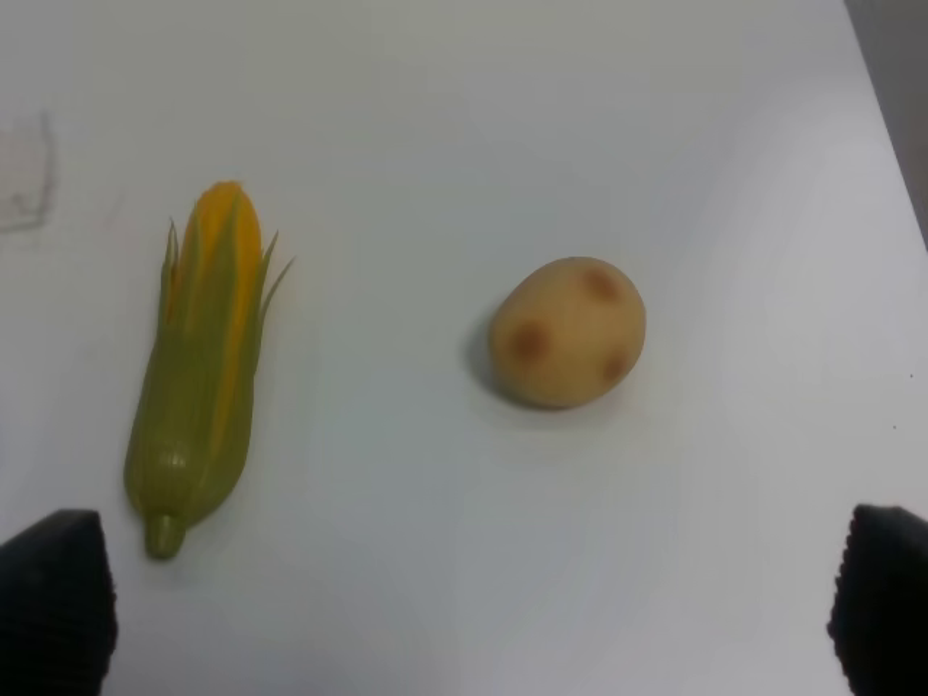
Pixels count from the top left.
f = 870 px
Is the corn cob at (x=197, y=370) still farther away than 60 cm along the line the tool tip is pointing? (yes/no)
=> no
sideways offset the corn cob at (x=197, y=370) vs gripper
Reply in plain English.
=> The sideways correction needed to align the end effector with the corn cob at (x=197, y=370) is 11.8 cm left.
